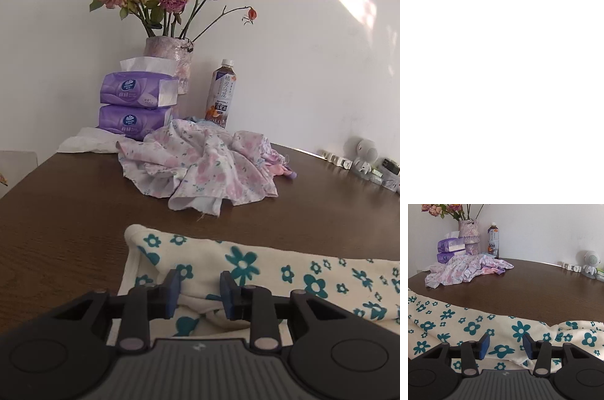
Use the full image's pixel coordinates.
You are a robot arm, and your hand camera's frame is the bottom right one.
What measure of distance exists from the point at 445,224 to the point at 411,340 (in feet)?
2.922

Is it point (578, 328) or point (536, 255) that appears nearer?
point (578, 328)

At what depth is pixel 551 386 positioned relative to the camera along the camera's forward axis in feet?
0.141

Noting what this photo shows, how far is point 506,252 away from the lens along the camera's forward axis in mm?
666

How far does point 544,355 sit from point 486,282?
1.125 ft

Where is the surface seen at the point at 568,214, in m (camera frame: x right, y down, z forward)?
(0.309, -0.440, 0.431)

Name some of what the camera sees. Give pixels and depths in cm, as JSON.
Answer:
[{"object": "table", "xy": [539, 287], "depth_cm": 36.3}, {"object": "flowered cloth", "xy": [477, 326], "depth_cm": 19.6}]

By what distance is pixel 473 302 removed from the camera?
29.0 cm

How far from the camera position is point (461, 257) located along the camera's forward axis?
510 mm

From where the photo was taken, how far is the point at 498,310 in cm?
26.4

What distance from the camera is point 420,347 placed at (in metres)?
0.153

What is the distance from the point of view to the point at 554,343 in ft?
0.537

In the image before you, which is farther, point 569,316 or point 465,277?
point 465,277

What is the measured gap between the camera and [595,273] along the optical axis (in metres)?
0.480

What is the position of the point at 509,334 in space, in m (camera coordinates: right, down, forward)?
(0.005, 0.048, 0.180)

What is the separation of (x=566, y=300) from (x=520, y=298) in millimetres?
124

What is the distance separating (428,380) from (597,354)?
20.4 cm

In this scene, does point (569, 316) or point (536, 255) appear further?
point (536, 255)
